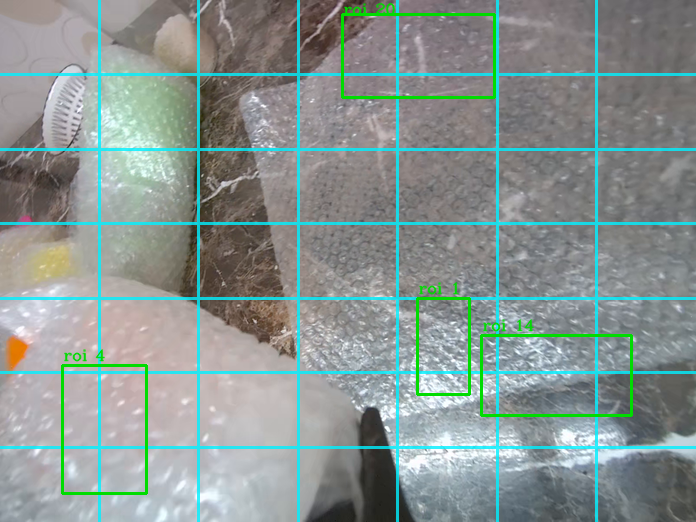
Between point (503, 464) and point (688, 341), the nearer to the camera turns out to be point (688, 341).
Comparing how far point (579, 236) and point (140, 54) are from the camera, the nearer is point (579, 236).
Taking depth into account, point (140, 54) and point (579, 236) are 16.1 inches apart.
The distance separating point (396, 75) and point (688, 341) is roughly 10.4 inches.
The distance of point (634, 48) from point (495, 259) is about 6.0 inches.
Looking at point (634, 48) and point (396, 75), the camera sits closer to point (634, 48).
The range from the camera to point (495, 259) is 8.2 inches.
